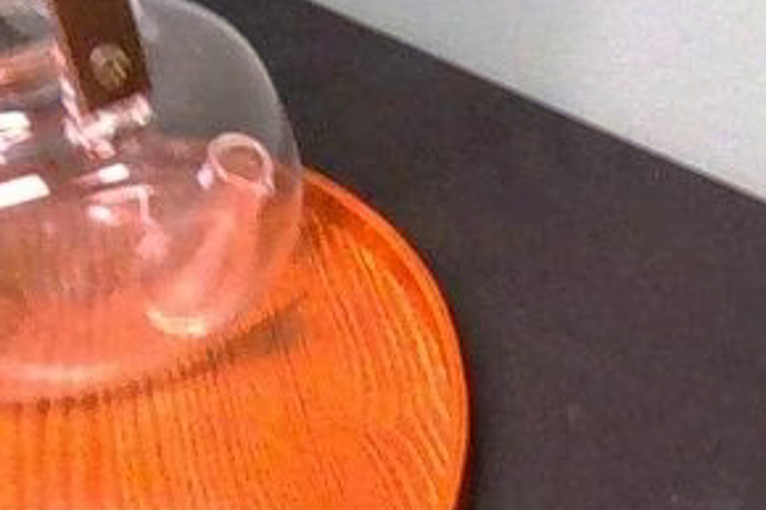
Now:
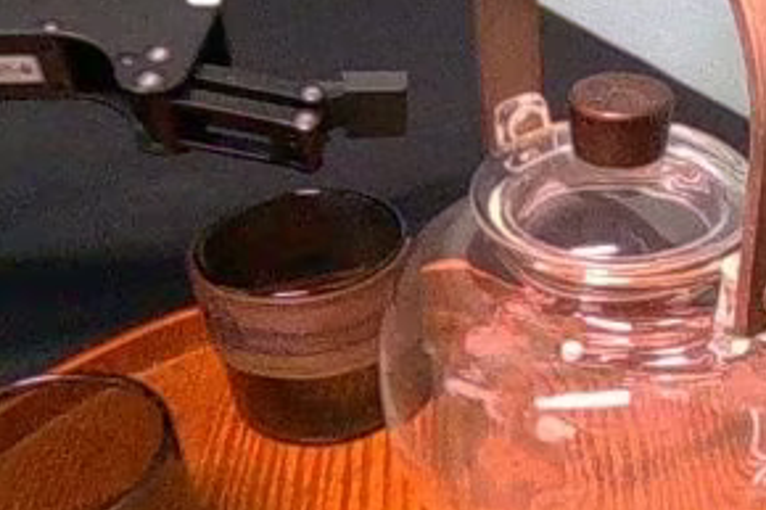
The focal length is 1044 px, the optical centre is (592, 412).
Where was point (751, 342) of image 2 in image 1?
[114, 121]
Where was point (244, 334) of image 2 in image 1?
out of view
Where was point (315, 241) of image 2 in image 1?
out of view
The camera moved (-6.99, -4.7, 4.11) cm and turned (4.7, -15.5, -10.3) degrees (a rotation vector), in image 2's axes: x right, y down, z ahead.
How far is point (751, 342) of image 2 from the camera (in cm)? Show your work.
In image 1: (114, 121)
Lens distortion: small
With the camera's turn undone = (114, 121) rotated by (-4.7, 15.5, 10.3) degrees = (475, 180)
Shift in x = 475 − 751 = -276 px
Pixels from centre = 475 − 592 = -117 px
Depth = (focal length × move right − pixels from centre × move ahead) ÷ shift = (1044 × (-6.99) − (-117) × 4.11) ÷ (-276) = (-7297.56 − (-480.87)) ÷ (-276) = -6816.69 ÷ (-276) = 24.7 cm
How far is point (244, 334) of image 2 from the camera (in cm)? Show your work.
In image 1: out of view, so can't triangulate
Estimated depth ≈ 30.8 cm
